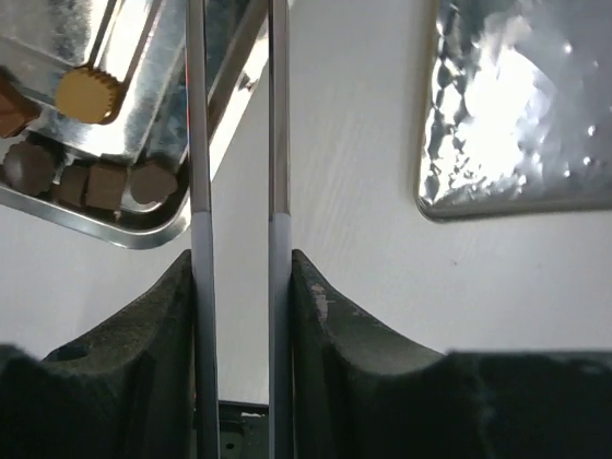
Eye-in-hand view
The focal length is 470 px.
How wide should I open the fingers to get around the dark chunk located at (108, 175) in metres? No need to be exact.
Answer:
0.02 m.
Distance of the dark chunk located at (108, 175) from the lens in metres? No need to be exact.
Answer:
0.26 m.
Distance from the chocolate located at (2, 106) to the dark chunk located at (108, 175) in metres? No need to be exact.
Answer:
0.06 m.
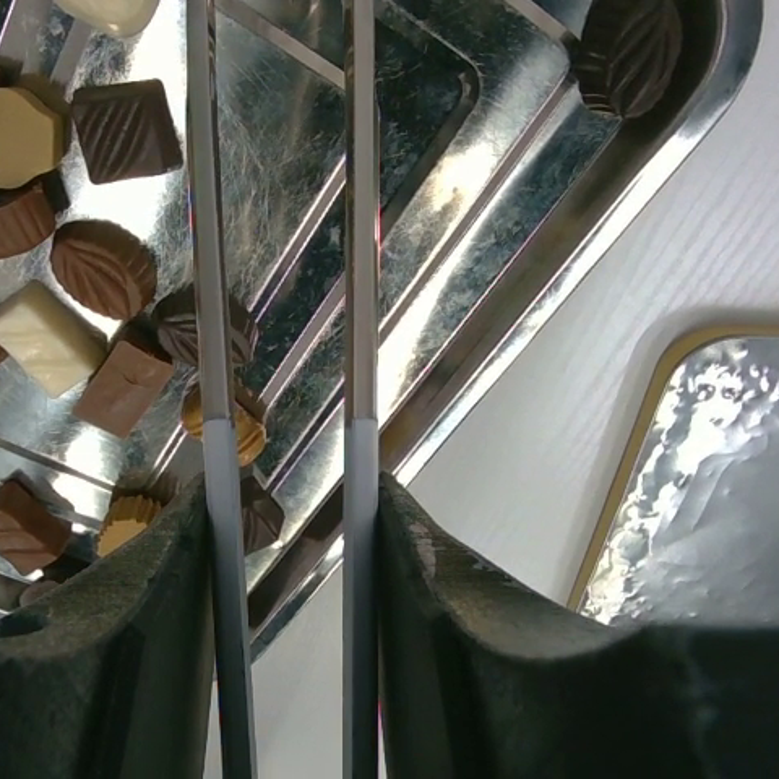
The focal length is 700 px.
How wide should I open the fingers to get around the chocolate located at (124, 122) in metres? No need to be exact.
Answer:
0.03 m.
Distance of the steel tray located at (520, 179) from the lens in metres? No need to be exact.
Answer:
0.22 m.
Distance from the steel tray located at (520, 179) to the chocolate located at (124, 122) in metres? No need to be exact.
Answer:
0.12 m.
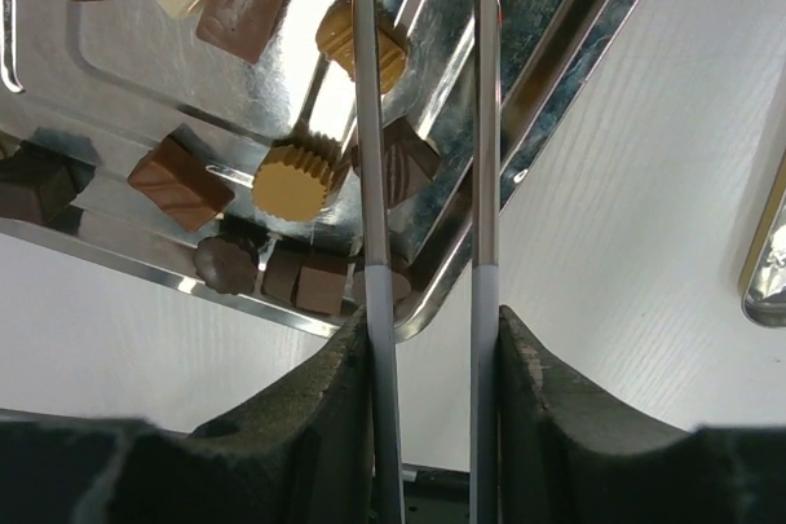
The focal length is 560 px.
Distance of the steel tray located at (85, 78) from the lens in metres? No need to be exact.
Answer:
0.21 m.
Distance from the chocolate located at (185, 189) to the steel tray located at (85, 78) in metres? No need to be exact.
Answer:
0.05 m.
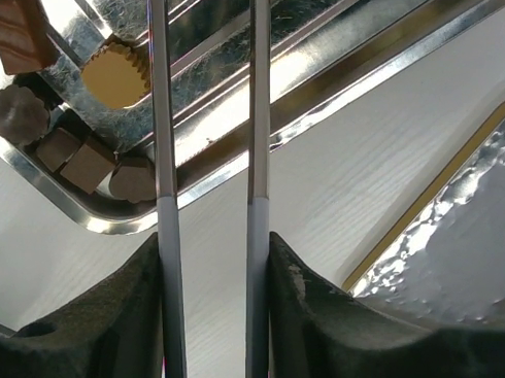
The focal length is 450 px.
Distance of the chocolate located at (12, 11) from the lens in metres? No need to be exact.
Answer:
0.19 m.
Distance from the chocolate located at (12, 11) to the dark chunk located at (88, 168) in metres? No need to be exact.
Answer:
0.08 m.
